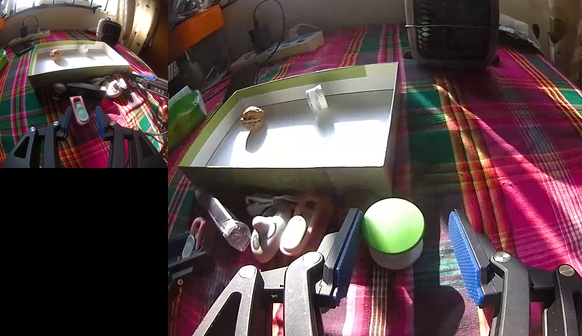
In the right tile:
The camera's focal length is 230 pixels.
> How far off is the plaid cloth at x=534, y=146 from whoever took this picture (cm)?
16.2
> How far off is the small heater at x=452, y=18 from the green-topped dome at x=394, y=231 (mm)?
245
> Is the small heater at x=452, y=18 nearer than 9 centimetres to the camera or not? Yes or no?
No
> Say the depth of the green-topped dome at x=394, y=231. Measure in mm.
112
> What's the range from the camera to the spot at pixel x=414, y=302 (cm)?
11.1
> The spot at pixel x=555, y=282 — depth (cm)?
5.4
